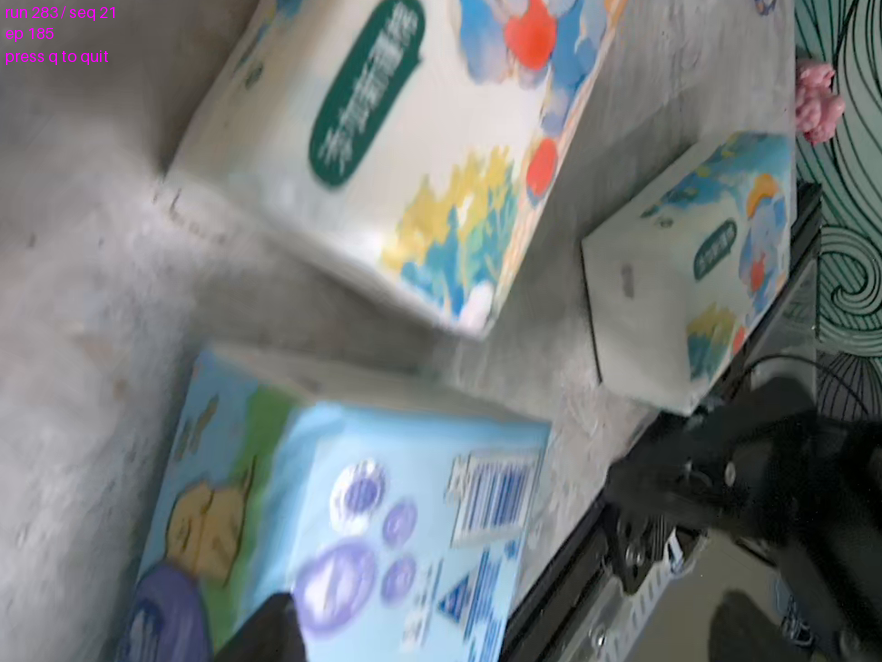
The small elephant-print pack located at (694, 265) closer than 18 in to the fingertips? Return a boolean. true
